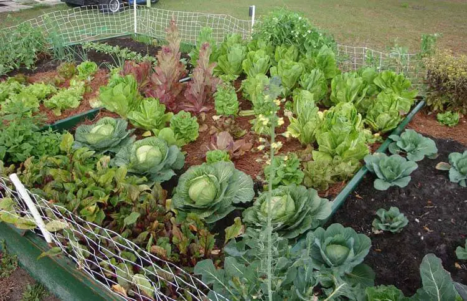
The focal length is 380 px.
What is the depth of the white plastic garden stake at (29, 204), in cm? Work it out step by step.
Endpoints: (12, 173), (50, 243)
Physical size: about 38.6 cm
Size in the image = sqrt((50 - 12)^2 + (243 - 173)^2) = 80 px
Distance from the camera = focal length * physical size / size in the image = 380 * 38.6 / 80 = 183.3 cm
